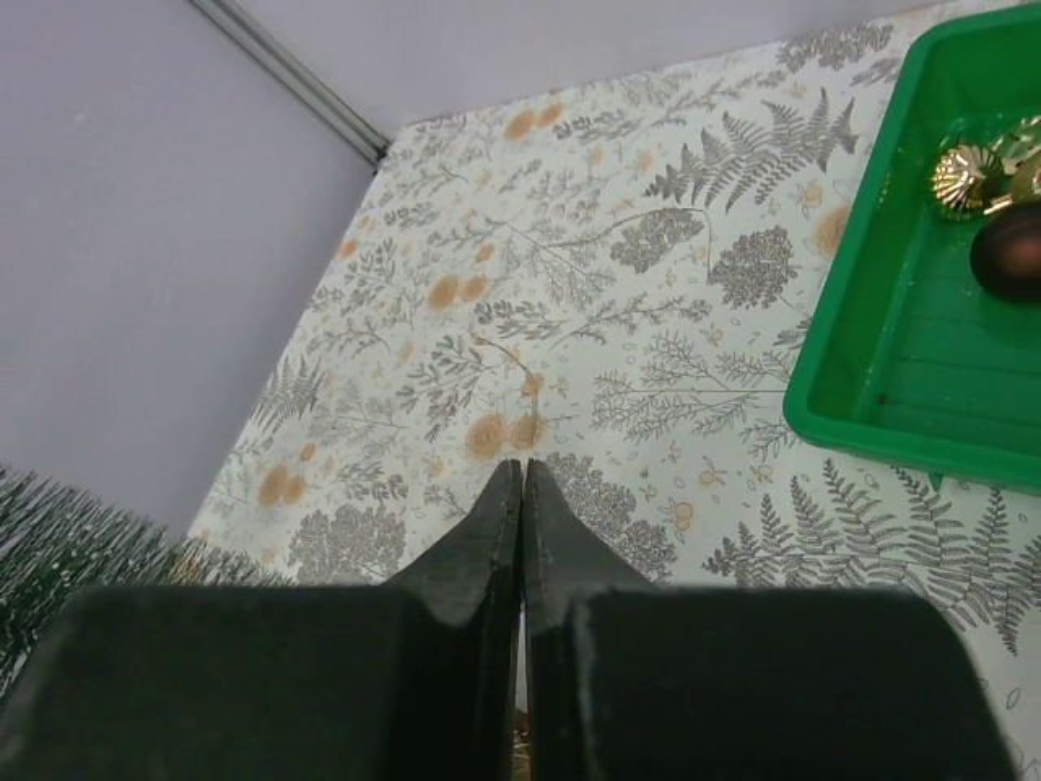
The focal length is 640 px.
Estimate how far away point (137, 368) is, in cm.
72.8
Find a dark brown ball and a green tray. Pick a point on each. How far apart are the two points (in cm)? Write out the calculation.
Dark brown ball: at (1006, 248), depth ≈ 29.4 cm
Green tray: at (916, 370), depth ≈ 33.2 cm
Gap across the image ≈ 5.8 cm
Depth gap = 33.2 - 29.4 = 3.8 cm
Straight-line distance = √(gap across the image² + depth gap²) = √(5.8² + 3.8²) = 6.9 cm
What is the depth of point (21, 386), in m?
0.654
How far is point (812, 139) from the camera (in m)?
0.436
